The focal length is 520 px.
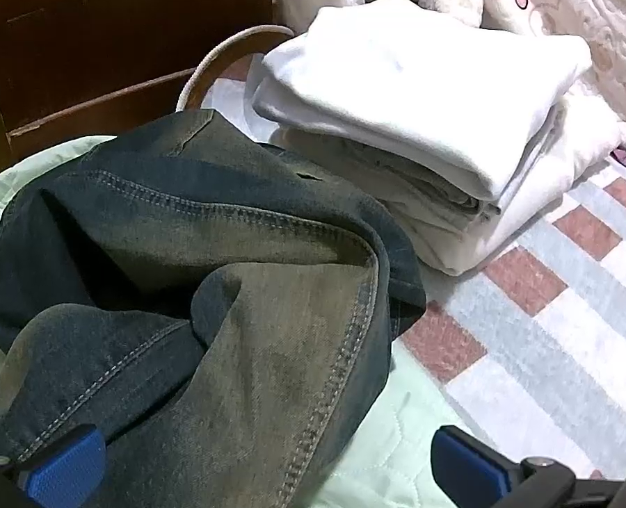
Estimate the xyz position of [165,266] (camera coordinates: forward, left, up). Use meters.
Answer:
(0.321, 0.093, -0.007)

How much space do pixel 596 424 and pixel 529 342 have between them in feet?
0.33

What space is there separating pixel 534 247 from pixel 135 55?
0.51m

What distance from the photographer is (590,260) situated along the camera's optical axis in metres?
0.53

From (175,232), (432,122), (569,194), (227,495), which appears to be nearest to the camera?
(227,495)

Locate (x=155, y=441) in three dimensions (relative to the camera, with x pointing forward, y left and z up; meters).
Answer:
(0.259, 0.085, -0.101)

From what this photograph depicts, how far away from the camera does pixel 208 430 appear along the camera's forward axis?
0.26 meters

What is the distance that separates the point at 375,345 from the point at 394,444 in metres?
0.10

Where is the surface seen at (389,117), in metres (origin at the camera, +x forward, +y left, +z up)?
(0.415, -0.064, 0.113)

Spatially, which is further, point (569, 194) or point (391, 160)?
point (569, 194)

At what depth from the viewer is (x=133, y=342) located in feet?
0.94

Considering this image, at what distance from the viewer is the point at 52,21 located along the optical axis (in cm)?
48.4

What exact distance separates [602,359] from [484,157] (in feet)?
0.75

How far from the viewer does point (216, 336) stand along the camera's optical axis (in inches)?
11.63

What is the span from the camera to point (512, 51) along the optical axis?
0.48 metres

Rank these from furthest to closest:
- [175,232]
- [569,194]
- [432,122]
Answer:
[569,194] → [432,122] → [175,232]

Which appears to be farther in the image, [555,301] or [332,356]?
[555,301]

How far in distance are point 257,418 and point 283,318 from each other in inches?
2.32

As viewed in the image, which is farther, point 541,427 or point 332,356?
point 541,427

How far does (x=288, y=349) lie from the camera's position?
0.920ft

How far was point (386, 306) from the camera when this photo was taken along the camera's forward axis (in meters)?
0.31

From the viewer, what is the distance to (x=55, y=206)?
34.7cm

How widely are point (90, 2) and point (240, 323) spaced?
436 mm
